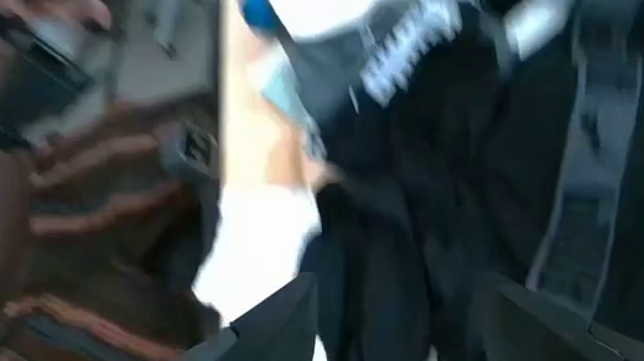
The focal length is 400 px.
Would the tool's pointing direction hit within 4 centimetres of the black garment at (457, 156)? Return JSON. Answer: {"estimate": false}
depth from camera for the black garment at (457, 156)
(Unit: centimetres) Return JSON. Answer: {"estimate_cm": 26.7}
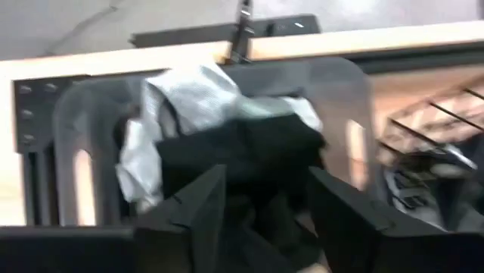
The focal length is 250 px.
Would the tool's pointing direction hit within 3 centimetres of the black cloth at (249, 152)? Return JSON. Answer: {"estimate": true}
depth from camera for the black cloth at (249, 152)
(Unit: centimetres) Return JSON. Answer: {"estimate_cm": 16.3}
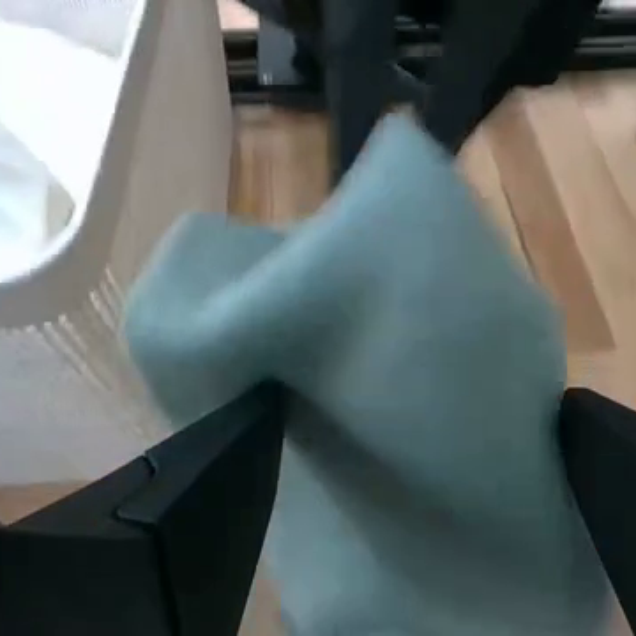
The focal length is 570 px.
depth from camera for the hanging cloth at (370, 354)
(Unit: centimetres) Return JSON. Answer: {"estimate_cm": 9.8}
